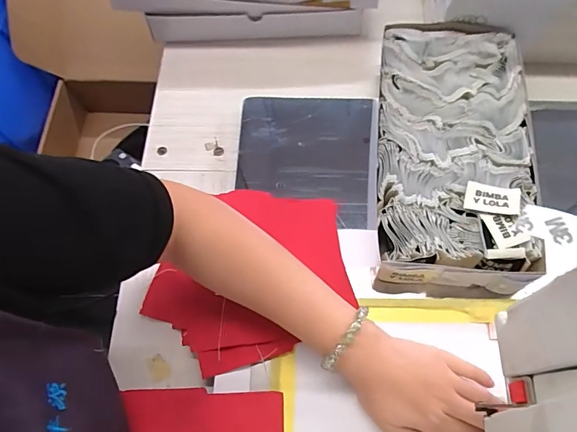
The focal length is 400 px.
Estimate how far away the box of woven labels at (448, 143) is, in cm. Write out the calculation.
Edges: (467, 23), (462, 296)
Real size ≈ 30.4 cm
Size in pixels = √((467 − 462)² + (296 − 23)²) = 273 px
Depth = focal length × real size ÷ size in pixels = 400 × 30.4 ÷ 273 = 44.5 cm
